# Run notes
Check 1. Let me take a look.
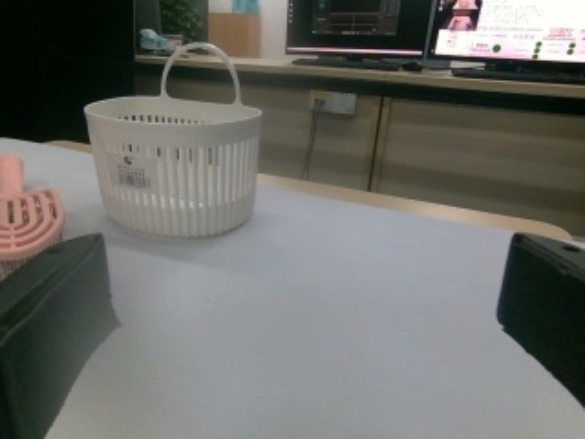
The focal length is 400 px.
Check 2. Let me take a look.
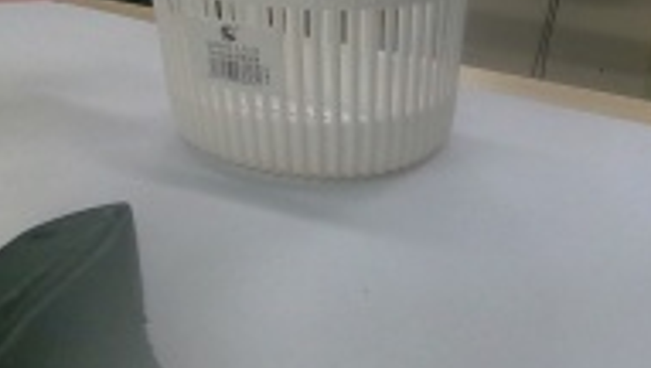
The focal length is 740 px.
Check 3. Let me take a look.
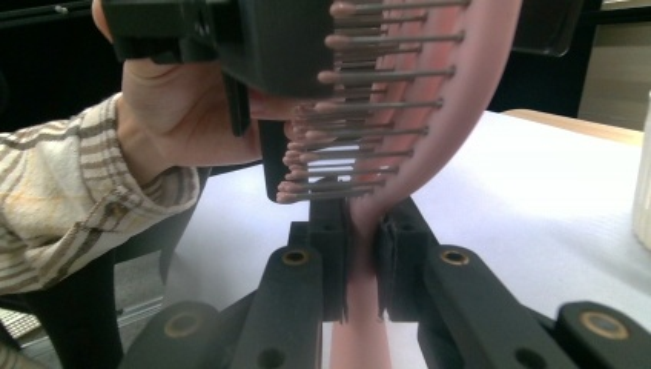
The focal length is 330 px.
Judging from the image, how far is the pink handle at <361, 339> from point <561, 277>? approximately 20.1 centimetres
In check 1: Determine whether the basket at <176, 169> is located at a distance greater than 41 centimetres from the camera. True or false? false
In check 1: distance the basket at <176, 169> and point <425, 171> approximately 133.3 centimetres
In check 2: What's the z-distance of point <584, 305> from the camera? approximately 25.8 centimetres
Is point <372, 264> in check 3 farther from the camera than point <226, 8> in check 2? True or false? false
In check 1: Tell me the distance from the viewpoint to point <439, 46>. approximately 159.9 centimetres
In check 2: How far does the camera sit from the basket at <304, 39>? approximately 31.5 centimetres
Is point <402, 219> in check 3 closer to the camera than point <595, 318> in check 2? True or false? true
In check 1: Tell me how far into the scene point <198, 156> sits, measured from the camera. approximately 30.7 centimetres
